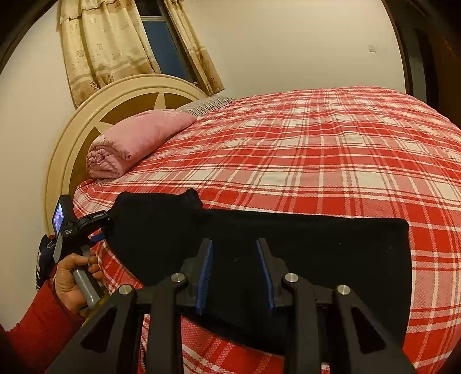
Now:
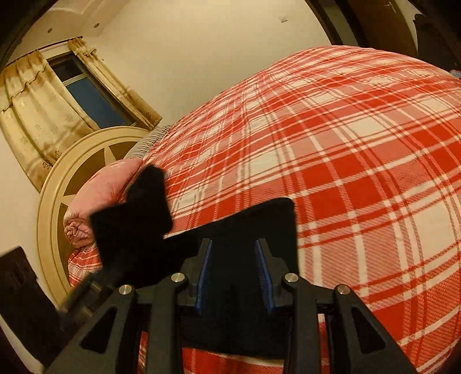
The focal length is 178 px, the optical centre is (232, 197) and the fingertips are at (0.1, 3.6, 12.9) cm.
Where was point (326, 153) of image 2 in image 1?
[421, 198]
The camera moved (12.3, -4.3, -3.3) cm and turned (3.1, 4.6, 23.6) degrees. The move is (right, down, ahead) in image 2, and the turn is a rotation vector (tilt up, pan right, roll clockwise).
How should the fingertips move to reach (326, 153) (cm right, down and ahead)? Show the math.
In image 1: (421, 198)
Lens distortion: too large to triangulate
Depth by eye ≈ 20.1 cm
Right of the camera ≈ 12.1 cm
Down from the camera ≈ -5.7 cm
From the fingertips = (right, down, depth) - fingertips = (12.1, -5.7, 20.1) - (0.1, 3.6, 12.9) = (12.0, -9.3, 7.2) cm
If I closed now, would that point be between the fingertips? no
